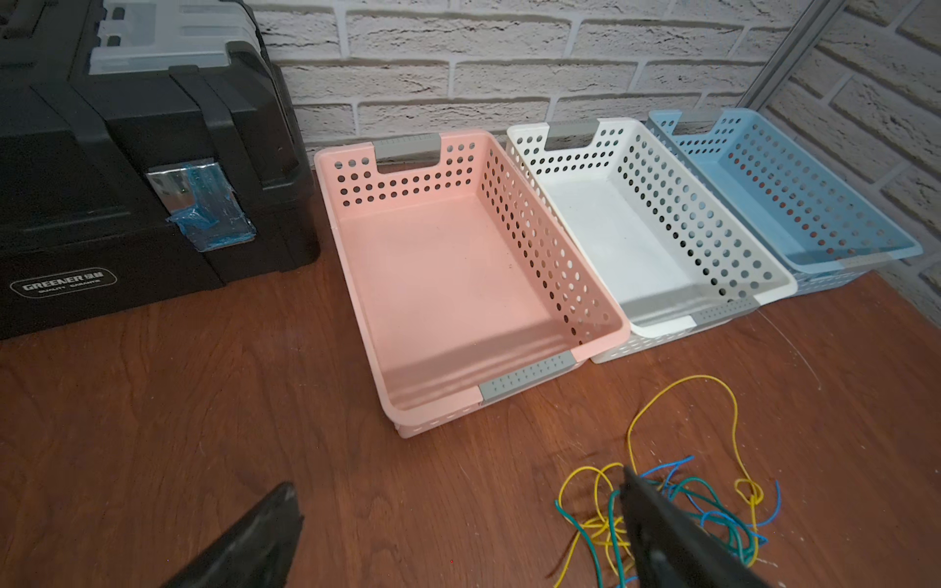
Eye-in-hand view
Estimate how far the white basket at pixel column 687, row 272 sits to the left or right of the gripper tips.
right by 29 centimetres

How far ahead along the tool axis is the white basket at pixel column 687, row 272 from the TCP?
approximately 33 centimetres

Left or right of the gripper: the pink basket at pixel column 485, row 307?
right

If we only count the gripper's forward direction, how far is the pink basket at pixel column 485, row 307 from the fingertips?
approximately 26 centimetres

